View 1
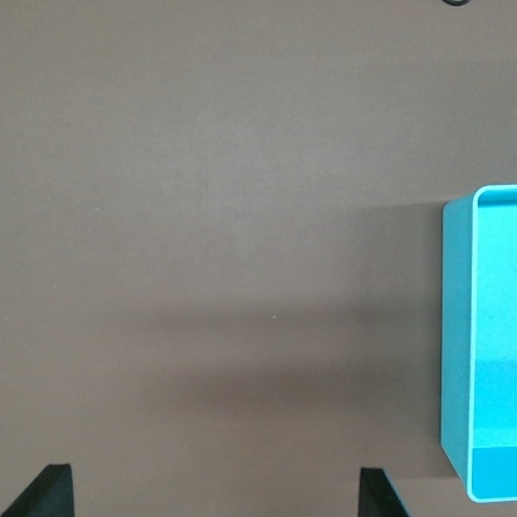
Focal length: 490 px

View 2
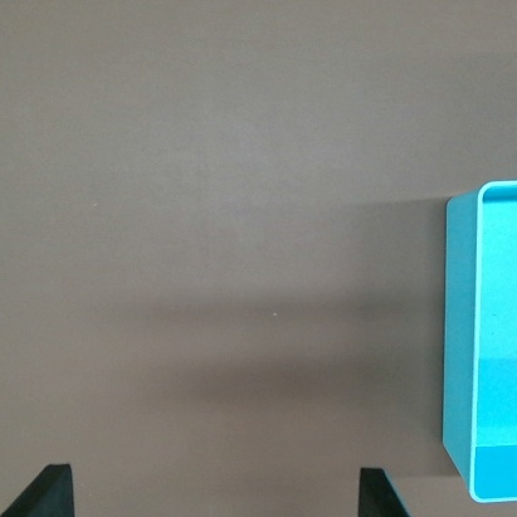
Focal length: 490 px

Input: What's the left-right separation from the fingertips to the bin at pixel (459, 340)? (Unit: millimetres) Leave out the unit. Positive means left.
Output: -233
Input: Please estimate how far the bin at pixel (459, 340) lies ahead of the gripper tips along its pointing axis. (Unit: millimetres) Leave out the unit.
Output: 348
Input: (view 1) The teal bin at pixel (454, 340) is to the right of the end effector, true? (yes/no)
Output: Yes.
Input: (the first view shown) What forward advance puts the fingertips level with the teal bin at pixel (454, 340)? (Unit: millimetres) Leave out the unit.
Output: 361
